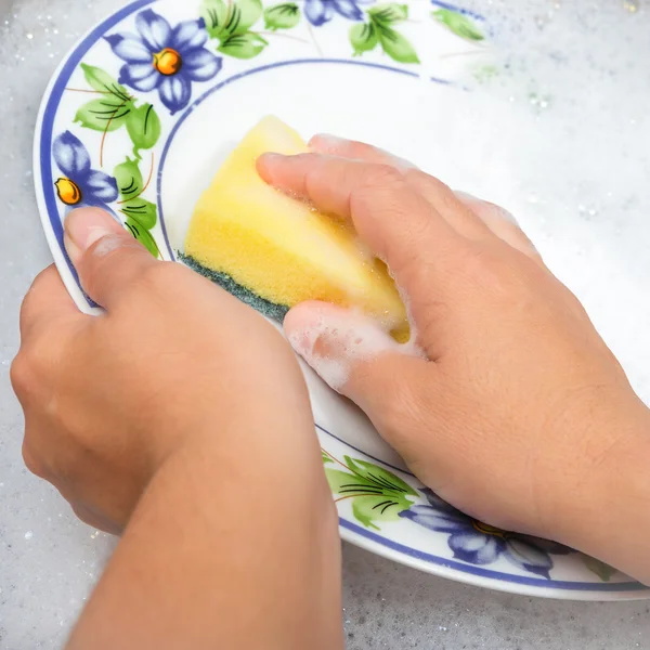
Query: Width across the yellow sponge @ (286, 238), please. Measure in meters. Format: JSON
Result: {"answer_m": 0.052}
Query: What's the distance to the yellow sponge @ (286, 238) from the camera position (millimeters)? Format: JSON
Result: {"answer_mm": 350}
